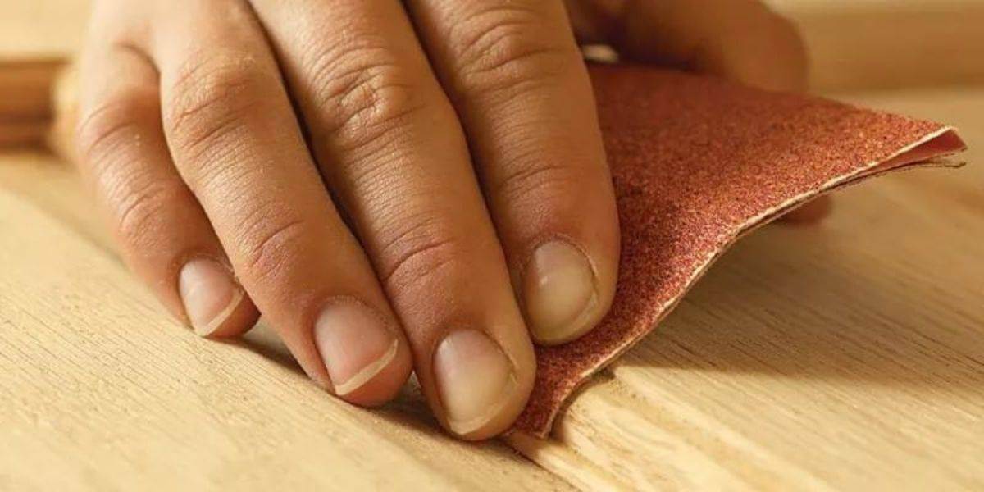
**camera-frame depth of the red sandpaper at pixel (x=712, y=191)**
About 299 millimetres.

